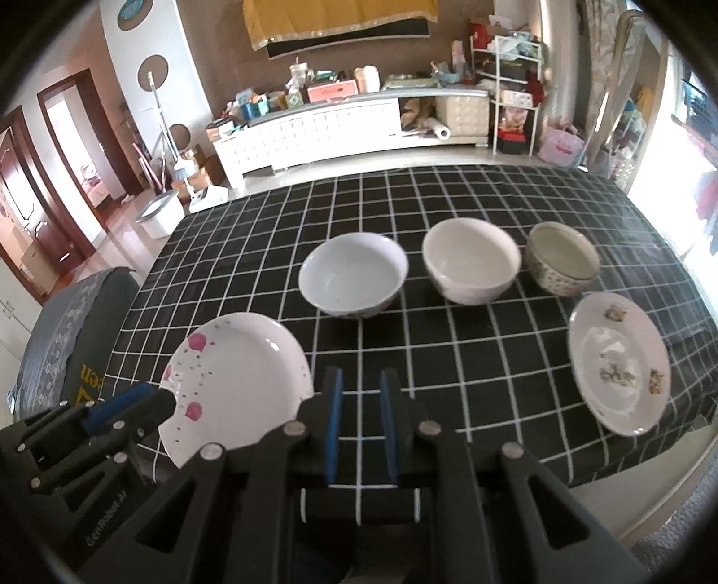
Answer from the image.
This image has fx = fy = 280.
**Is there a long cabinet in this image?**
Yes

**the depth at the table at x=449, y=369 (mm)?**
Approximately 219 millimetres

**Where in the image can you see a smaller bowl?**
x=563, y=258

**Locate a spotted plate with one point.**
x=238, y=378

